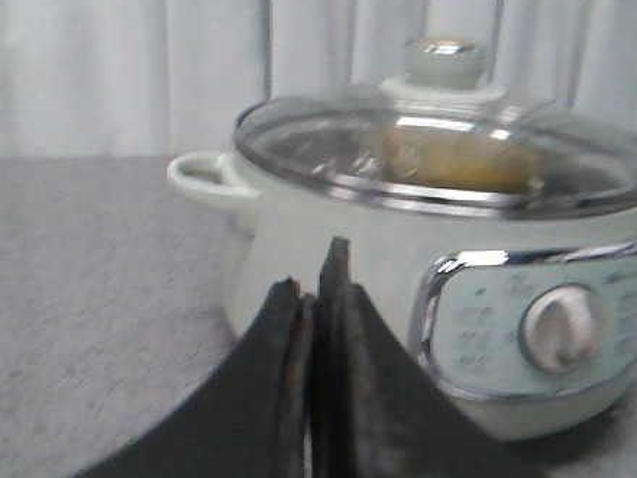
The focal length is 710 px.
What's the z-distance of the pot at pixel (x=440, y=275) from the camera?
I'd estimate 30.9 centimeters.
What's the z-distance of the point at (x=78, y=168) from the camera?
I'd estimate 74.7 centimeters.
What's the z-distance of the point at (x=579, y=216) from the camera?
I'd estimate 31.5 centimeters.
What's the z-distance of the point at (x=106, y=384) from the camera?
I'd estimate 40.5 centimeters.
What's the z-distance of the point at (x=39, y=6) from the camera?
I'd estimate 72.1 centimeters.
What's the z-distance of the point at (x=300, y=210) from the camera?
I'd estimate 33.0 centimeters.
